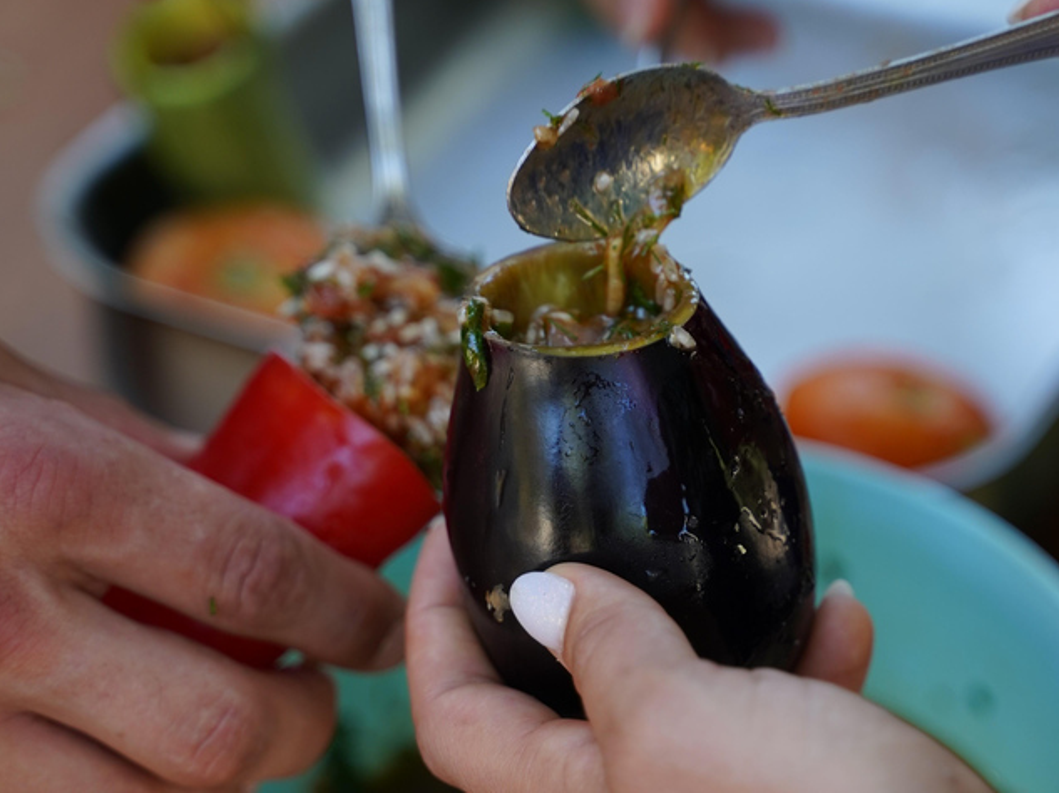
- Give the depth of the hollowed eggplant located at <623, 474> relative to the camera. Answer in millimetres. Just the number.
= 330
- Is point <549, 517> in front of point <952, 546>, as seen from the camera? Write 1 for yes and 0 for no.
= 1
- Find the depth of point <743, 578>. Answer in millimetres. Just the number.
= 342
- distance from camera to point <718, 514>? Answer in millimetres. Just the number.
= 337
